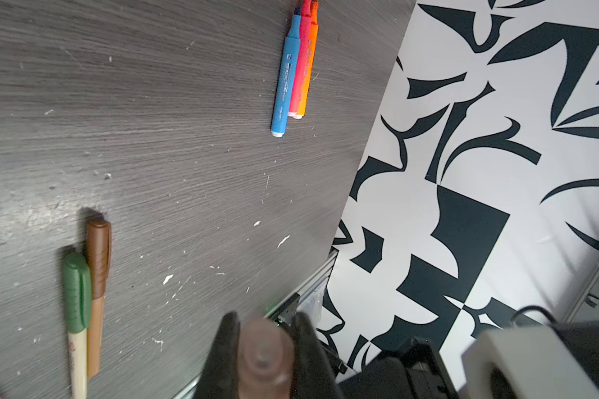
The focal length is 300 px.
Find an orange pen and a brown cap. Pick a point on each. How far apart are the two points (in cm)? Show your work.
Orange pen: at (313, 34), depth ~ 31.4 cm
Brown cap: at (96, 227), depth ~ 19.6 cm
Difference across the image ~ 23.0 cm
Depth difference = 31.4 - 19.6 = 11.8 cm
Total distance = sqrt(difference across the image**2 + depth difference**2) = sqrt(23.0**2 + 11.8**2) = 25.9 cm
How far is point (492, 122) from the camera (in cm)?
59.2
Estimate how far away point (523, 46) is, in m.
0.56
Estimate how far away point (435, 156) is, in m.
0.65
